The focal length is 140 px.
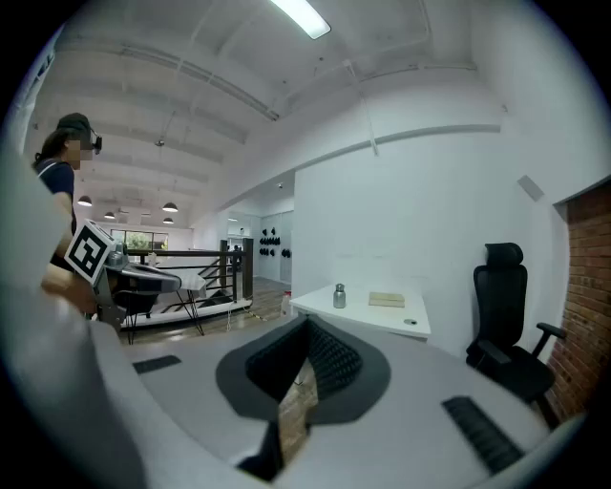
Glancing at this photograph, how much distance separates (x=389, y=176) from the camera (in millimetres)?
1110

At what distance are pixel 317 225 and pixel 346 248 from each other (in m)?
0.420

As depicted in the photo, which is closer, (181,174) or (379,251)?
(379,251)

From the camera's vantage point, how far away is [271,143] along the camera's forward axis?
2143 mm

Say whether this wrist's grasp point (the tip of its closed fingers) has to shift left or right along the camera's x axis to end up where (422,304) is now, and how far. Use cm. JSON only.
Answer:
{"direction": "right", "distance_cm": 75.6}

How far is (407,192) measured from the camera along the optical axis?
1019 mm

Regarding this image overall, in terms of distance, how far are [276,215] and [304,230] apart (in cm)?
366.4

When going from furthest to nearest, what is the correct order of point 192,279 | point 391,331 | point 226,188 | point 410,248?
1. point 226,188
2. point 192,279
3. point 410,248
4. point 391,331

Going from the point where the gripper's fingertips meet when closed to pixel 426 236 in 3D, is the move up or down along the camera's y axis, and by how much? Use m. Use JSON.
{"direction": "up", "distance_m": 0.125}

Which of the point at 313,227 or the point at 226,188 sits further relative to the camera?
the point at 226,188

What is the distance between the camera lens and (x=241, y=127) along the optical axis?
2543mm

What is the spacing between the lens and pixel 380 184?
1160 mm

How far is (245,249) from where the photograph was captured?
99.49 inches

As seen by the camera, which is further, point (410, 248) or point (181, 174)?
point (181, 174)

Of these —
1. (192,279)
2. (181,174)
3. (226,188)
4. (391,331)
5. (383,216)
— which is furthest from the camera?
(181,174)

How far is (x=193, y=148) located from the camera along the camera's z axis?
2.880 m

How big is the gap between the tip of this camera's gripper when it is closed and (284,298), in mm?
2025

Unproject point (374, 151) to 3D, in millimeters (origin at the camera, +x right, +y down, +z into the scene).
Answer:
(639, -914, 1177)

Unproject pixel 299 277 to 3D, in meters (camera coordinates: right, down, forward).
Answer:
(-0.111, 0.379, 1.685)

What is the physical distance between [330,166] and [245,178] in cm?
191.0

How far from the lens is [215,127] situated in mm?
2288

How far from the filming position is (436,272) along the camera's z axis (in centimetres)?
86.6

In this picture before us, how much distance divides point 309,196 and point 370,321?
4.690ft

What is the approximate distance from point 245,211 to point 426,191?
211.32 inches

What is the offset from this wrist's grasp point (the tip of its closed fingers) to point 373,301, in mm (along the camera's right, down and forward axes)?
(419, 299, 726)

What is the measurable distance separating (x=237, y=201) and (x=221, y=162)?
1992 mm

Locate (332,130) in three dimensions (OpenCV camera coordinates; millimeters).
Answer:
(285, -1365, 1425)
